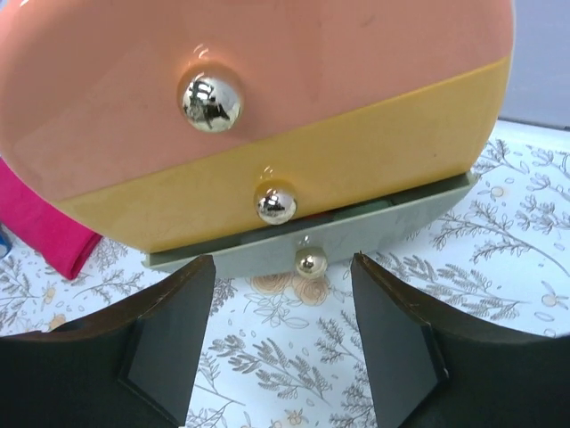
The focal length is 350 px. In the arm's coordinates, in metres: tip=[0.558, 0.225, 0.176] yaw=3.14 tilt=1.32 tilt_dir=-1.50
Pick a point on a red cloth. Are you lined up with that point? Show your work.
Red cloth: at (66, 242)
Spot straight below the gripper: (339, 319)
Offset right in the picture: about -0.288 m
Offset up in the picture: about 0.090 m
Picture right, in the arm's axes = (cos(yaw), sin(yaw)) = (cos(3.14), sin(3.14)) = (-1.000, 0.002)
Picture up, in the arm's axes = (-sin(yaw), cos(yaw)) = (-0.002, -1.000)
Move = offset right * picture right + offset up * picture up = -0.288 * (-1.000, 0.002) + 0.090 * (-0.002, -1.000) = (0.288, -0.091) m
Target = tip + move = (0.558, 0.225) + (0.288, -0.091) = (0.846, 0.134) m
Length of the move = sqrt(0.288^2 + (-0.091)^2) = 0.302 m
Lined up (within 0.02 m)? 0.302 >= 0.02, so no
